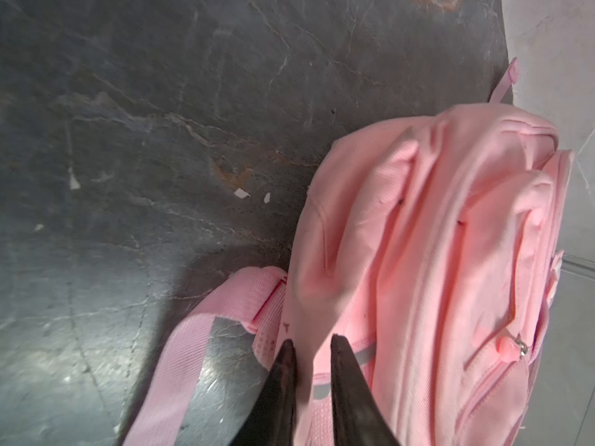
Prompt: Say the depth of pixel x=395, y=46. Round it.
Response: Estimated at 15 cm.

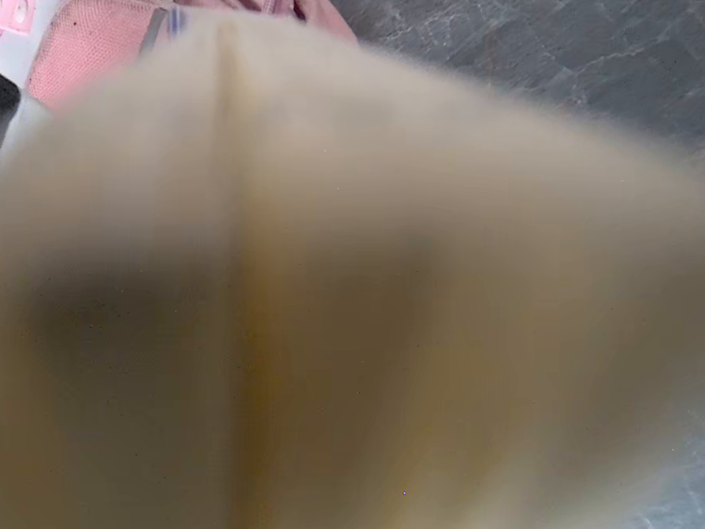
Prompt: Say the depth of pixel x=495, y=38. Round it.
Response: Estimated at 28 cm.

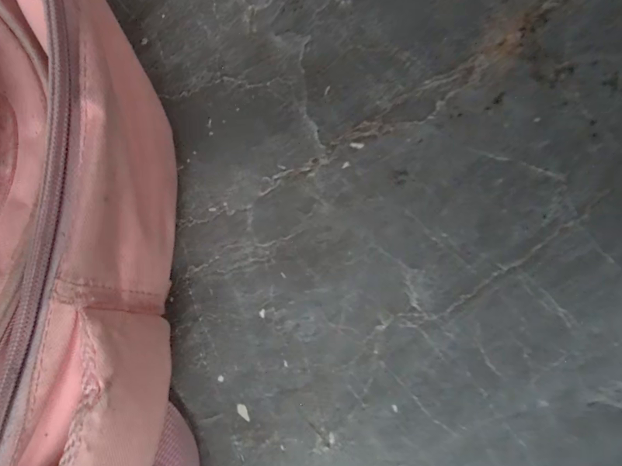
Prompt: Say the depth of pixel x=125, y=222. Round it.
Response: Estimated at 18 cm.

